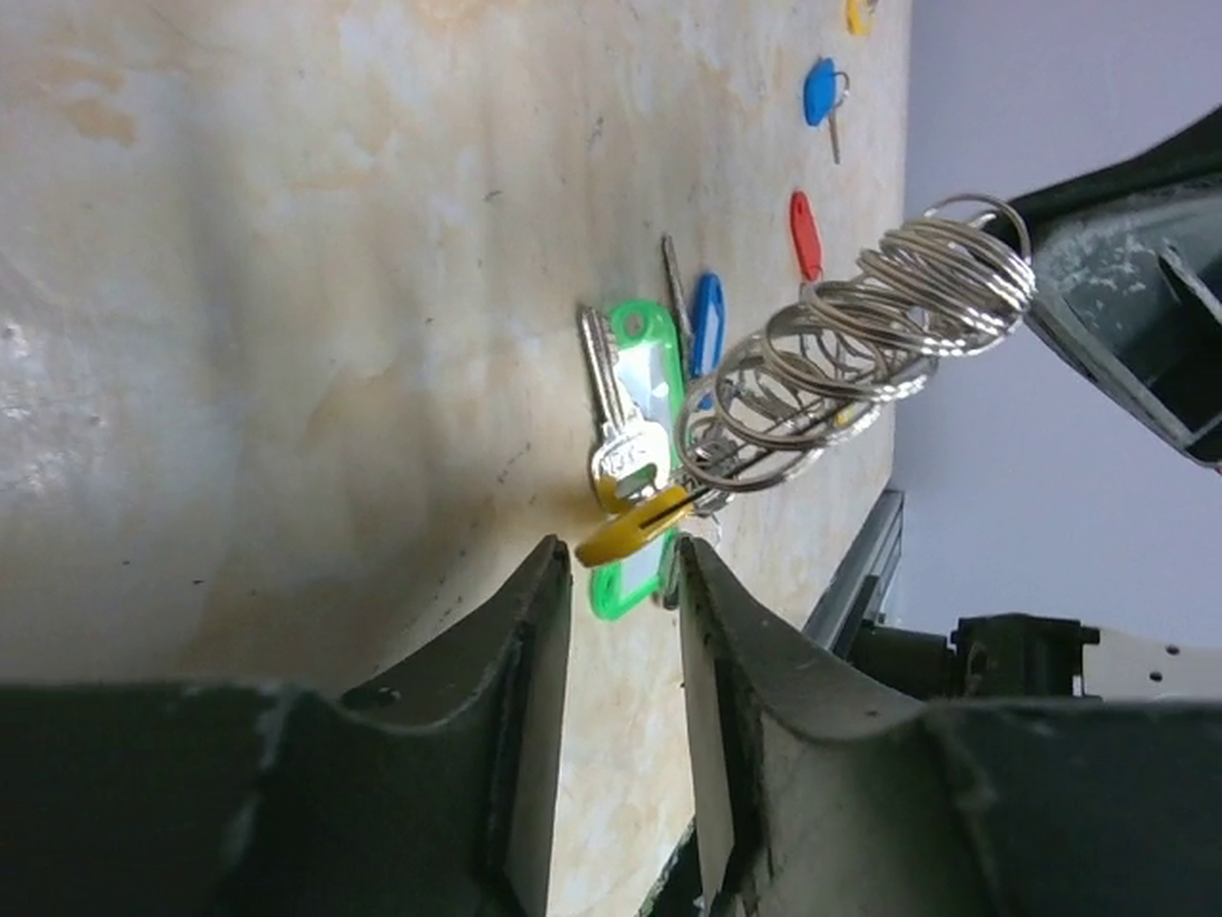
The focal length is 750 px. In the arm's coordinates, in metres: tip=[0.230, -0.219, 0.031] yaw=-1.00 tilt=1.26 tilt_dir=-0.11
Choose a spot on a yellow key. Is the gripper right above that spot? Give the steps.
Yellow key: pixel (652, 516)
Going straight down, the gripper lands at: (623, 555)
Offset right in the picture ≈ 0.003 m
Offset up in the picture ≈ 0.008 m
Picture right, in the arm's axes = (cos(yaw), sin(yaw)) = (cos(-1.00), sin(-1.00)) = (0.540, -0.841)
Picture up, in the arm's axes = (-sin(yaw), cos(yaw)) = (0.841, 0.540)
Move = offset right · picture right + offset up · picture up = 0.003 · (0.540, -0.841) + 0.008 · (0.841, 0.540) = (0.008, 0.002) m
Goal = tip + move = (0.230, -0.219) + (0.008, 0.002) = (0.238, -0.217) m
Distance to move = √(0.008² + 0.002²) = 0.008 m
Lined up (within 0.02 m)? 0.008 < 0.02, so yes
